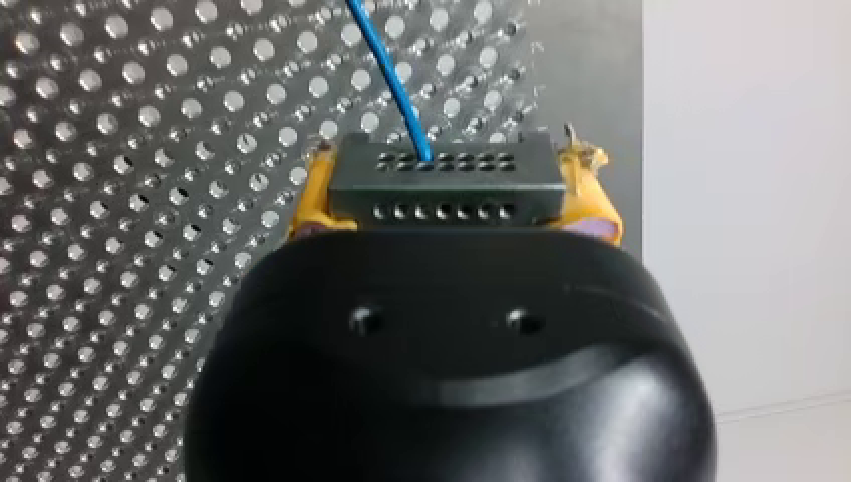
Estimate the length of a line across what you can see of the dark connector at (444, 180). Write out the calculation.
Actual size ~ 4.7 cm
Edge pixels: (330, 180), (562, 180)
Size in the image = 562 - 330 = 232 px
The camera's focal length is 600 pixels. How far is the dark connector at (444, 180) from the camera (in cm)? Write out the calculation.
Distance = focal length * actual size / size in the image = 600 * 4.7 / 232 = 12.2 cm
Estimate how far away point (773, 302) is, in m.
0.57
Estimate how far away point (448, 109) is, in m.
0.29
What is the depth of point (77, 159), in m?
0.29
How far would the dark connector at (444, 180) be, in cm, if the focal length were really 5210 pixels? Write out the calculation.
Distance = focal length * actual size / size in the image = 5210 * 4.7 / 232 = 105.5 cm
